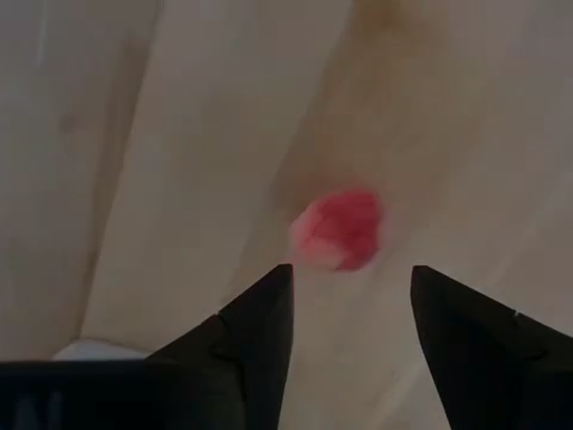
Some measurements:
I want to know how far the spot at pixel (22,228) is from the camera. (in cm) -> approximately 13.5 centimetres
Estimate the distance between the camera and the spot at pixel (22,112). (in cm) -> approximately 11.8 centimetres
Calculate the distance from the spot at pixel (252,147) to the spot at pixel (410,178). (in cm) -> approximately 5.3 centimetres
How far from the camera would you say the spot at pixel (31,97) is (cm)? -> approximately 11.6 centimetres
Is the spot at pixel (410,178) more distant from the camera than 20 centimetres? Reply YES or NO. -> NO
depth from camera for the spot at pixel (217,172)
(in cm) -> approximately 12.6 centimetres
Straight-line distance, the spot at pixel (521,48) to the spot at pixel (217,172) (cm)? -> approximately 9.9 centimetres
